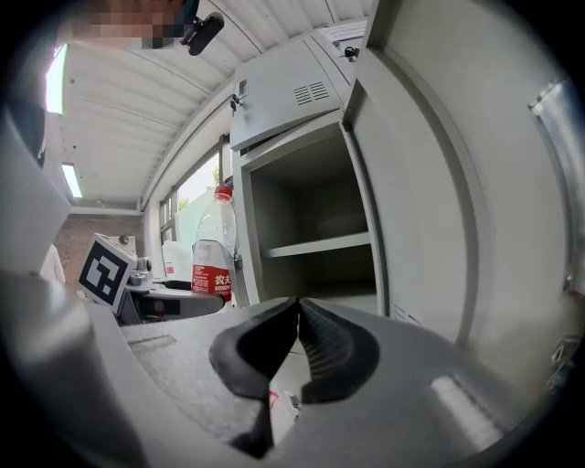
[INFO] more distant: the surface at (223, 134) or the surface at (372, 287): the surface at (223, 134)
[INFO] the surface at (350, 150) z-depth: 201 millimetres
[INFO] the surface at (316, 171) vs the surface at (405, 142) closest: the surface at (405, 142)
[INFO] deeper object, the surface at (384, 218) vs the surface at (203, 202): the surface at (203, 202)
